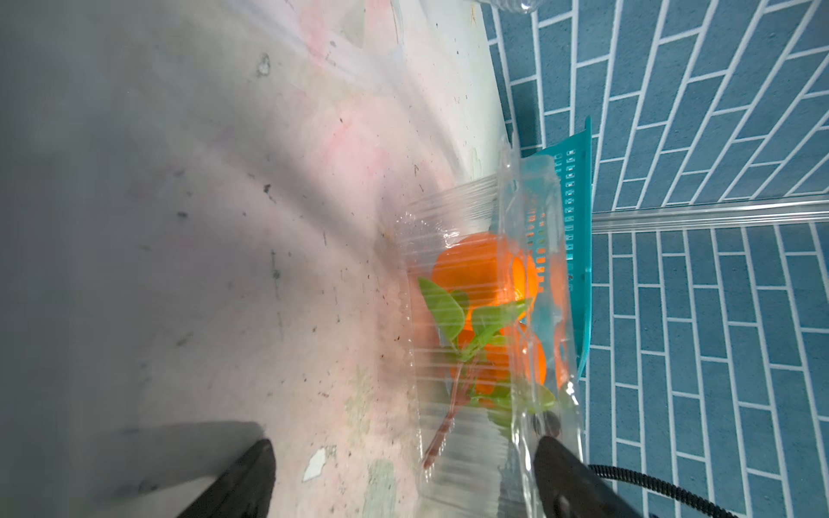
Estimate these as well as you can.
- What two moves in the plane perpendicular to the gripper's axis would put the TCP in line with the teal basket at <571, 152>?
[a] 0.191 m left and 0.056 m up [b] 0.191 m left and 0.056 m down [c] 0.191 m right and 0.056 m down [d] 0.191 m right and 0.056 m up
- [d]
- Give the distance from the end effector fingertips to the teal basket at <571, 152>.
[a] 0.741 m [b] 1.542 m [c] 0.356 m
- [c]
